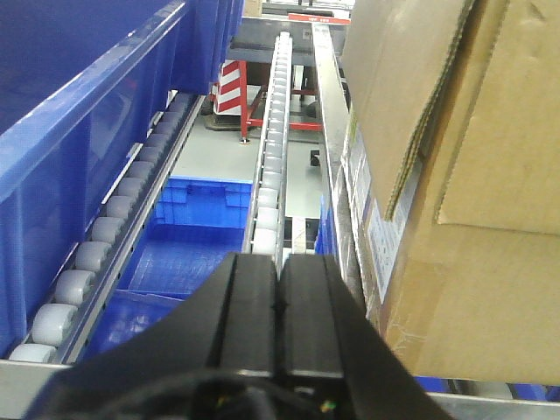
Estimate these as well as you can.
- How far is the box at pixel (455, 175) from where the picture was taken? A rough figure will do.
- 0.19 m.
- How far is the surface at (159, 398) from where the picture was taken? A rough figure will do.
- 0.06 m.
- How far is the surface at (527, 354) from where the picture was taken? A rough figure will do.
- 0.26 m.
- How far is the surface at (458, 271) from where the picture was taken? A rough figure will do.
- 0.23 m.
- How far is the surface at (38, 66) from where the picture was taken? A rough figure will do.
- 0.61 m.
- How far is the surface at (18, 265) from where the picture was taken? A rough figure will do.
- 0.27 m.
